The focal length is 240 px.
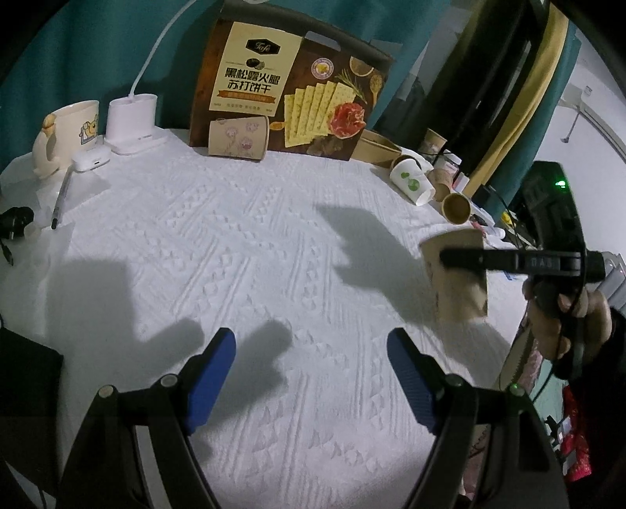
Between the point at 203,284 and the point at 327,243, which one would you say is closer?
the point at 203,284

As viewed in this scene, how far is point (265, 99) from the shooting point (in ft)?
1.026

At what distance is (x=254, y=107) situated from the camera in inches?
12.44

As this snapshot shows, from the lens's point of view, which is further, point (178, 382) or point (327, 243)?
point (327, 243)

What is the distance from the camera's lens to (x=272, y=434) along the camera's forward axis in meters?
0.121

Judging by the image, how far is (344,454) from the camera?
124 millimetres

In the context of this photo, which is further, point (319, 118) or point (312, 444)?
point (319, 118)

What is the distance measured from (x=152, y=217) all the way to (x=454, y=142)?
1.361 m

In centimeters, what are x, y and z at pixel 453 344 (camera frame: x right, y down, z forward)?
(16.3, 8.9, 22.9)

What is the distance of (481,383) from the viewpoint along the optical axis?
20.3cm

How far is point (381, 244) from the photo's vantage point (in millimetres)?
307

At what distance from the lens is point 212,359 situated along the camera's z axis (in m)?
0.087

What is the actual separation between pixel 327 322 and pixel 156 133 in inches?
15.91

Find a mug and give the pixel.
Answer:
(70, 132)

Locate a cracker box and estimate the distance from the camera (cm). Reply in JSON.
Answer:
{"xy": [289, 105], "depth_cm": 33.8}

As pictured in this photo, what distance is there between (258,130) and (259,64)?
0.116m

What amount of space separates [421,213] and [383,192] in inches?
3.54

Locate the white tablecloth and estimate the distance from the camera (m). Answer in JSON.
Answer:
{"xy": [254, 255], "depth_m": 0.217}

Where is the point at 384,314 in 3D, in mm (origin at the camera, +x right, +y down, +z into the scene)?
(73, 47, 224)

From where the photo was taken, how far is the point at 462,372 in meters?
0.204
